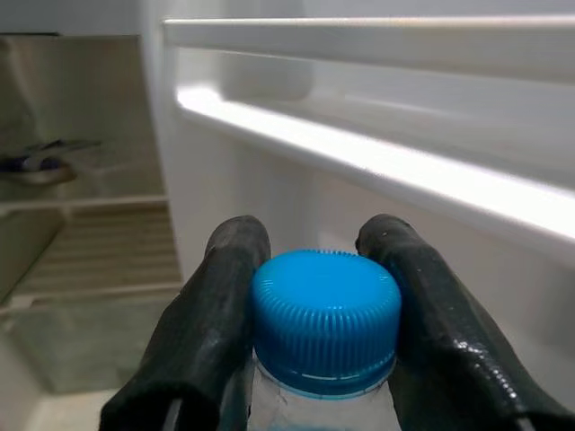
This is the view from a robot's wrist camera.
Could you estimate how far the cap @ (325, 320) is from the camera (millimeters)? 60 millimeters
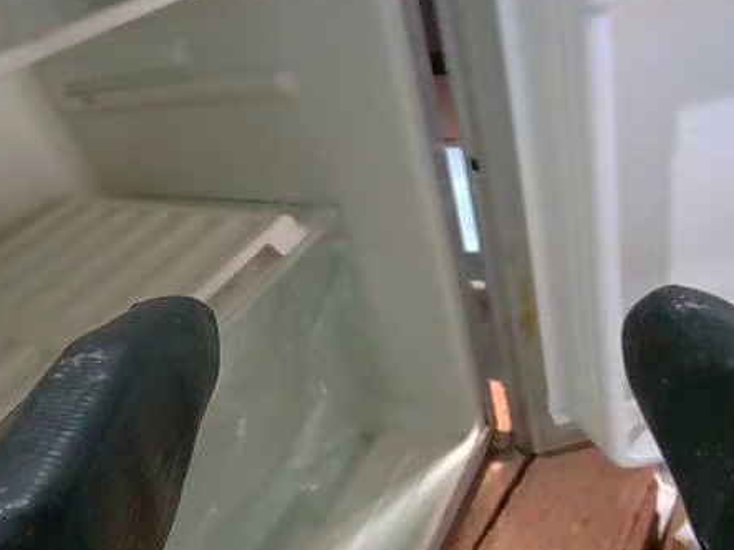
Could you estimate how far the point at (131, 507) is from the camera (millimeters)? 70 millimeters
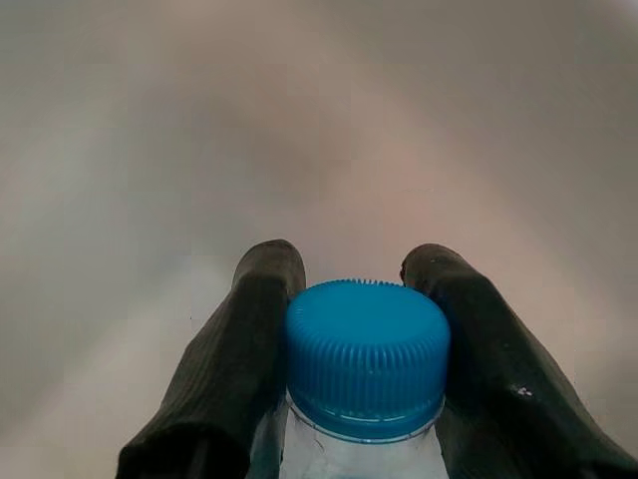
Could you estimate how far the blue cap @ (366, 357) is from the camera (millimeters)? 61 millimeters
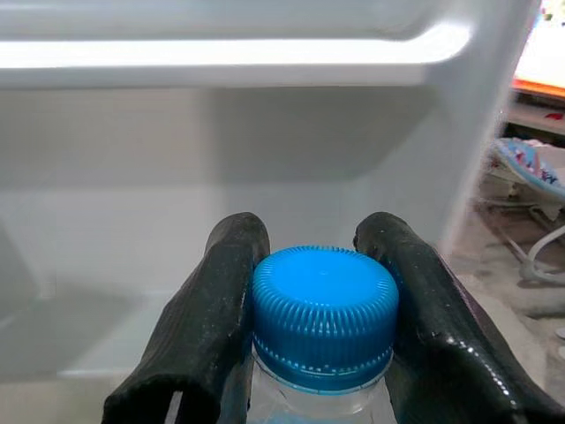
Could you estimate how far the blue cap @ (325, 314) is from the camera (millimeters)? 59 millimeters
